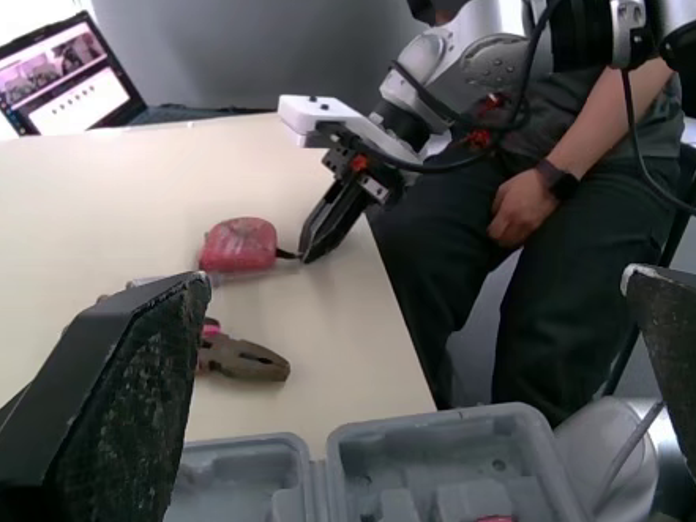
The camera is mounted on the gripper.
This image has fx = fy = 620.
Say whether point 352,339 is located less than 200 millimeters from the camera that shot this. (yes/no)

no

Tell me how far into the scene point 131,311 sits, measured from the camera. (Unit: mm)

75 millimeters

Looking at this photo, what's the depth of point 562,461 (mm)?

311 millimeters

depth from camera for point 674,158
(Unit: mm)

908 millimeters

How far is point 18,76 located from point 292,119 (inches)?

26.9 inches

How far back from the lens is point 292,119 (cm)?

41.2 centimeters

